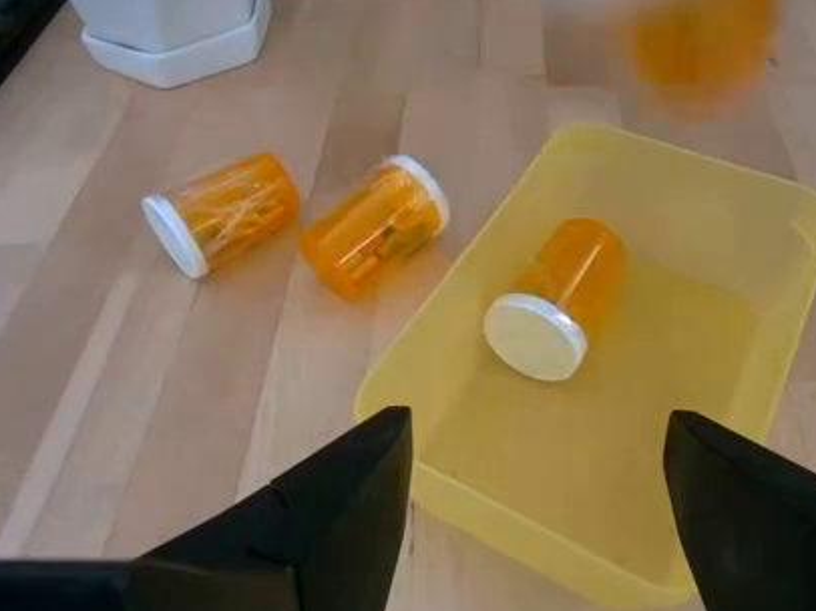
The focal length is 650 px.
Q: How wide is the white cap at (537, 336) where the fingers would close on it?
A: 0.045 m
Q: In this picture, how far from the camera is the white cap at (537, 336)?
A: 0.277 m
